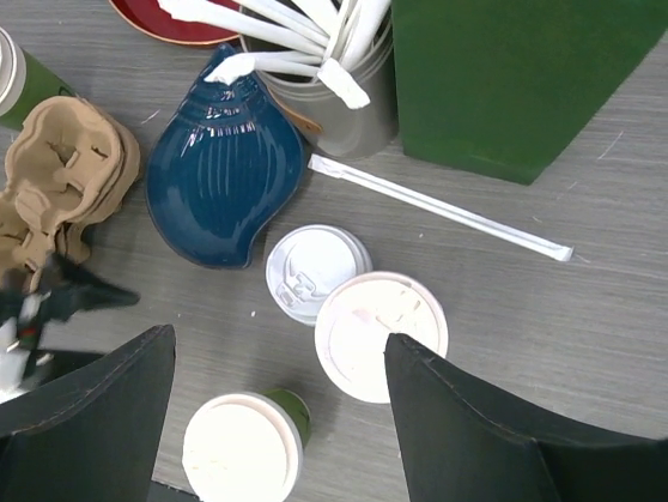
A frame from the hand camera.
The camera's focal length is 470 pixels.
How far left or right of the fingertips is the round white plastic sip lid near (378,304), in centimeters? About 6.4 cm to the right.
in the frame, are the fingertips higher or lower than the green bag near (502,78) The fingertips are lower in the frame.
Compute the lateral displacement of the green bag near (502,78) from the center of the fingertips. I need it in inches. 4.6 in to the right to line up with the green bag near (502,78).
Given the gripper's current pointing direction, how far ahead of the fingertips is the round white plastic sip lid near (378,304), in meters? 0.110 m more.
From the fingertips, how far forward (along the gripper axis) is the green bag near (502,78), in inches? Around 6.4 in forward.
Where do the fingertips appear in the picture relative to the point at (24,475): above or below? In the picture, the fingertips are above the point at (24,475).
